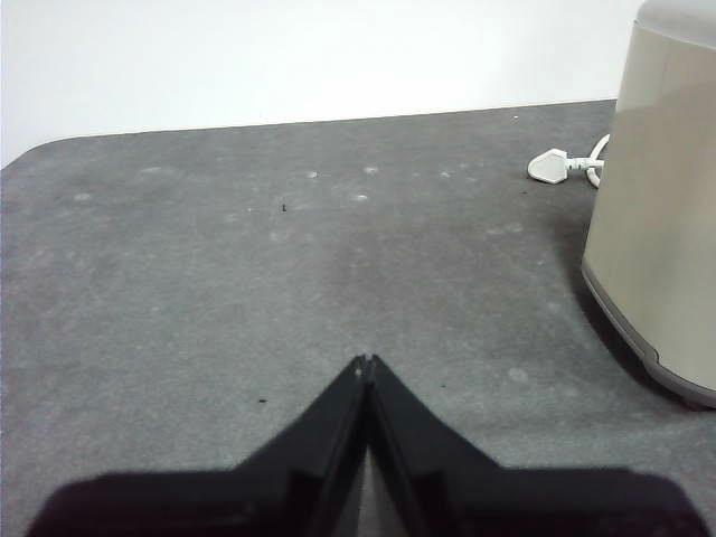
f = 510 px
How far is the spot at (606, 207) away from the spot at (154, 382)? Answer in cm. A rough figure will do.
28 cm
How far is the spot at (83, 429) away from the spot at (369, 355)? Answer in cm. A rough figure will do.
16 cm
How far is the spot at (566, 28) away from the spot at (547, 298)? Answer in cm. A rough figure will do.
51 cm
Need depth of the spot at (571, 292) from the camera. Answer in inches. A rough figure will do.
14 in
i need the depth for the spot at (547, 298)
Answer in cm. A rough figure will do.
35 cm
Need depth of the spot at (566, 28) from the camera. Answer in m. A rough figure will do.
0.70 m
